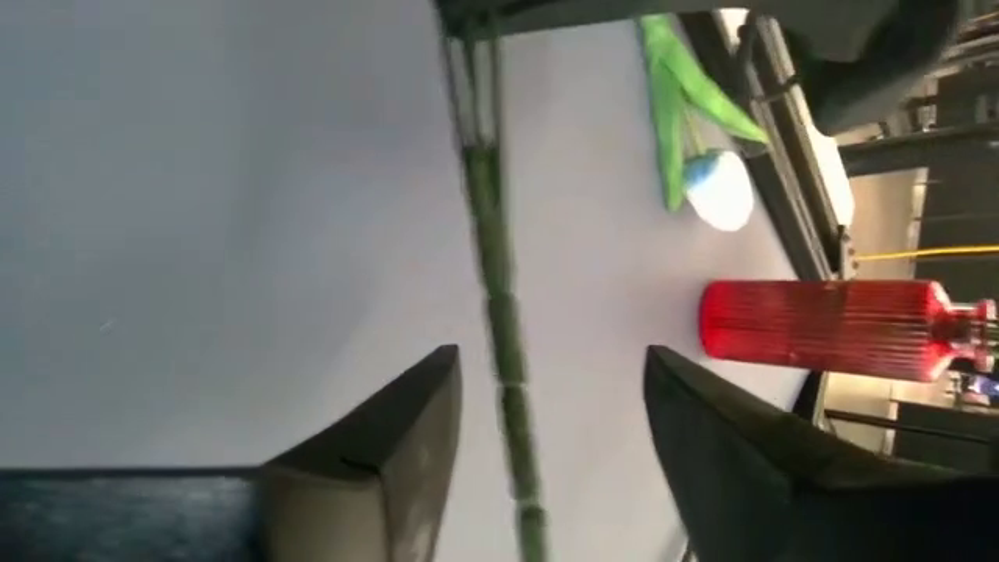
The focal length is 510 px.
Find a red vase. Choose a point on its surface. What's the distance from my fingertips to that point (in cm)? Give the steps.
Where the fingertips would meet: pixel (558, 371), depth ≈ 10.9 cm
Red vase: pixel (829, 327), depth ≈ 26.1 cm
Ahead = object depth − fingertip depth = 26.1 − 10.9 = 15.2 cm
Right of the fingertips ≈ 15.7 cm
Down from the fingertips ≈ 0.3 cm
Distance = √(ahead² + right² + down²) = √(15.2² + 15.7² + 0.3²) = 21.9 cm
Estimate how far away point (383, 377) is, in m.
0.157
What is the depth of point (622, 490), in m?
0.247
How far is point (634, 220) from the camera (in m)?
0.248
